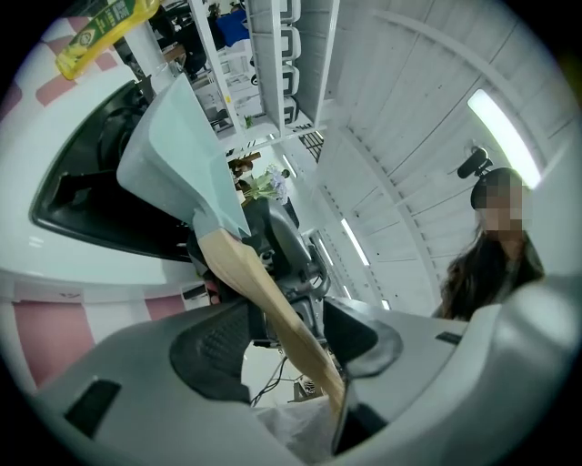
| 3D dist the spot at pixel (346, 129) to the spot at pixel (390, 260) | 2.7 m |
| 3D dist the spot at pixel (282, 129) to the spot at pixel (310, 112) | 0.4 m |
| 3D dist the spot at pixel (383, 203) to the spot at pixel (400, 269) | 1.4 m |
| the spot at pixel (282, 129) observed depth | 1.2 m |
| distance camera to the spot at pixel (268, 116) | 1.3 m |
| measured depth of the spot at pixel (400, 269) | 2.3 m |
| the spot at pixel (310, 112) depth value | 1.2 m |
